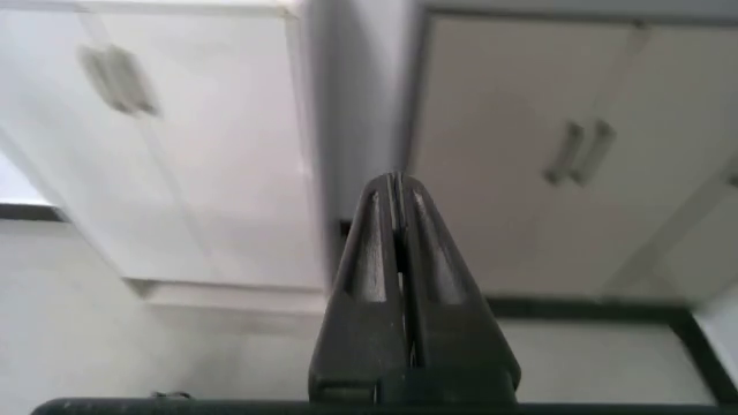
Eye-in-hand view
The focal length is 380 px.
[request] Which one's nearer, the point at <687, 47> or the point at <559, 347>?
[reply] The point at <687, 47>.
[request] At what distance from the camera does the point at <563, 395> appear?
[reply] 101.2 cm.
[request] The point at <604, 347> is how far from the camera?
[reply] 110.2 cm.
